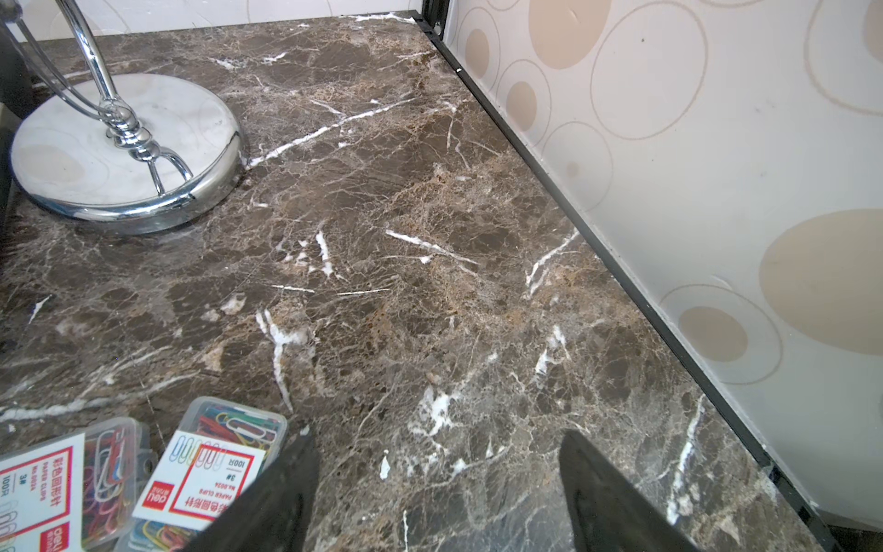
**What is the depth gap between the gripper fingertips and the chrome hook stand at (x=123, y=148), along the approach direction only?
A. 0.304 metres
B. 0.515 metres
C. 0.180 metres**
C

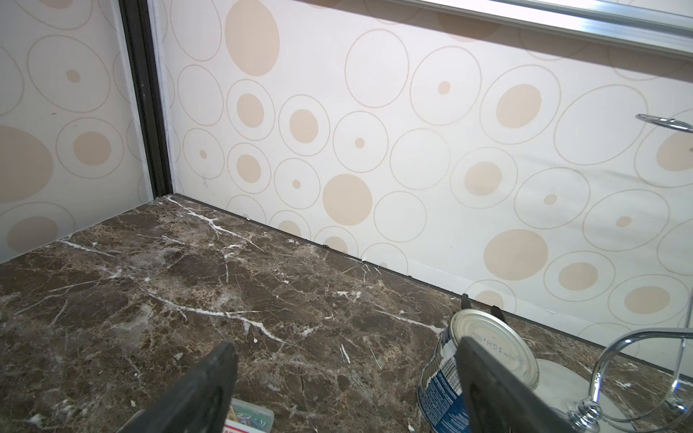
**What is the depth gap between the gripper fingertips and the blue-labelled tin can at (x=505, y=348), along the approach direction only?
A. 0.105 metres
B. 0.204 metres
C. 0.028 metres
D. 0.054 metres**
A

